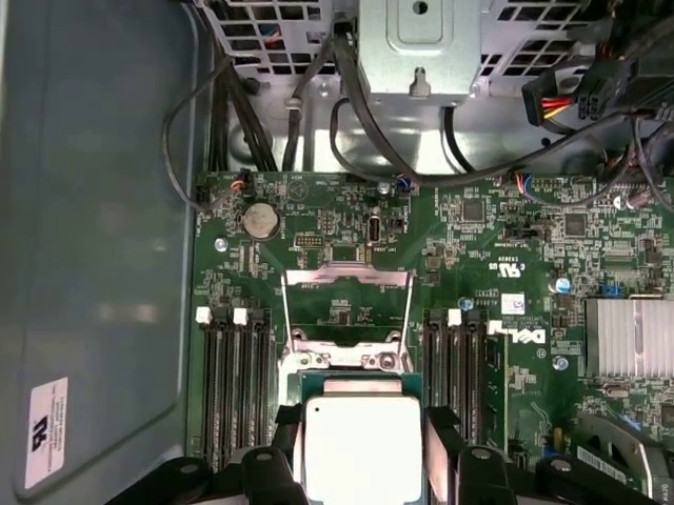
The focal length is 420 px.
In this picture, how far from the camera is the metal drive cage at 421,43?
Approx. 0.164 m.
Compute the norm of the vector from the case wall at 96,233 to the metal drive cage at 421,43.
Approx. 0.143 m.
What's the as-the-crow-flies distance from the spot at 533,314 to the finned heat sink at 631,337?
Approx. 0.051 m.
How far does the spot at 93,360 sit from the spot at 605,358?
Approx. 0.247 m.
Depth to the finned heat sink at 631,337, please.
Approx. 0.224 m.
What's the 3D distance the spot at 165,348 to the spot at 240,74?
Approx. 0.168 m.
